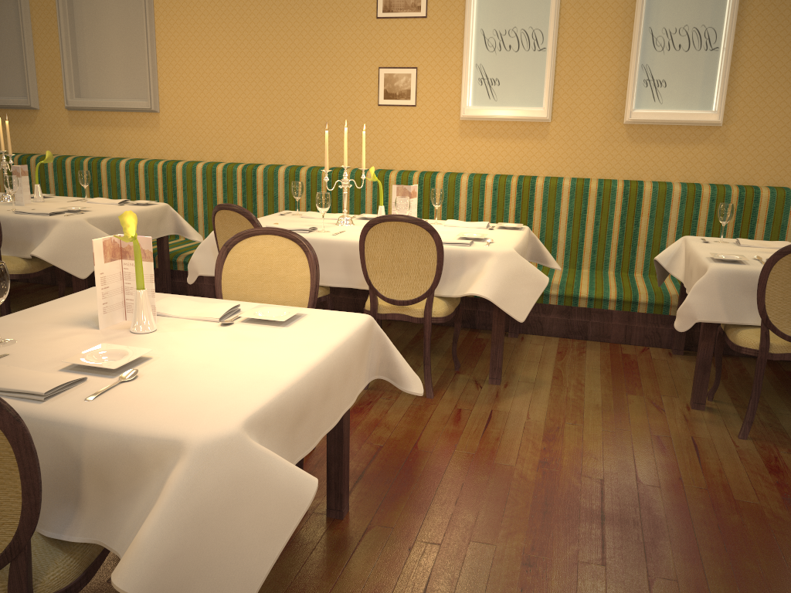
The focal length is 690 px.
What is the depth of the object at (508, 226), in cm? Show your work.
Edges: (496, 226), (523, 226)
Real size ≈ 17.0 cm
Size in the image = 523 - 496 = 27 px
Distance = focal length × real size / size in the image = 690 × 17.0 / 27 = 434.4 cm
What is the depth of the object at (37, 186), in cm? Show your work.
Edges: (48, 150), (34, 201)
Real size ≈ 39.0 cm
Size in the image = √((48 - 34)² + (201 - 150)²) = 53 px
Distance = focal length × real size / size in the image = 690 × 39.0 / 53 = 507.7 cm
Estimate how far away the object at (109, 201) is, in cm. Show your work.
Edges: (83, 199), (129, 202)
Real size ≈ 34.5 cm
Size in the image = √((129 - 83)² + (202 - 199)²) = 46 px
Distance = focal length × real size / size in the image = 690 × 34.5 / 46 = 517.5 cm
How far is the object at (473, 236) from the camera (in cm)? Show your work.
Edges: (458, 236), (488, 238)
Real size ≈ 17.1 cm
Size in the image = √((488 - 458)² + (238 - 236)²) = 30 px
Distance = focal length × real size / size in the image = 690 × 17.1 / 30 = 393.3 cm
